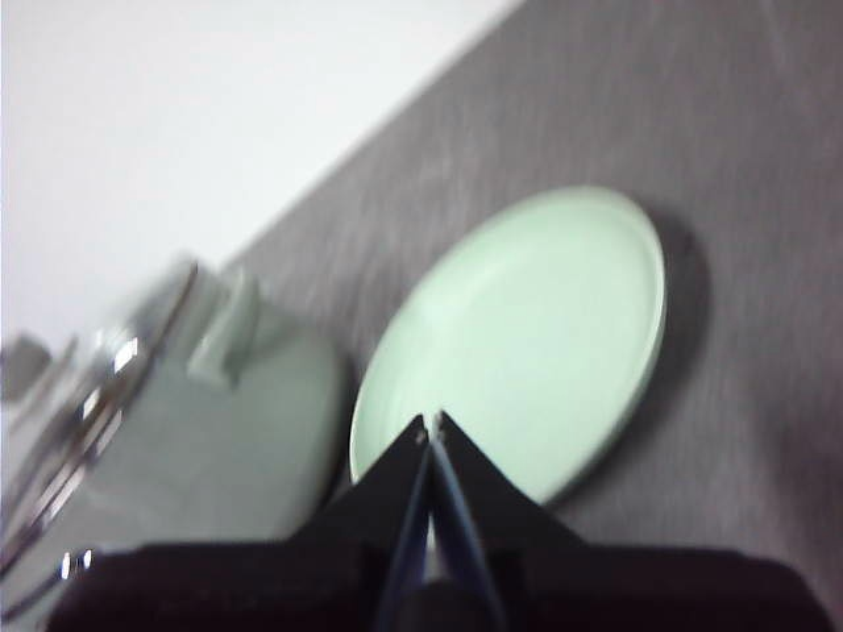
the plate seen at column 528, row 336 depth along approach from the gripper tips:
175 millimeters
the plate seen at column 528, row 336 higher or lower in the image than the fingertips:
higher
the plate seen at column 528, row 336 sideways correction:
52 millimeters to the right
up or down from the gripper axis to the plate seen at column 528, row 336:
down
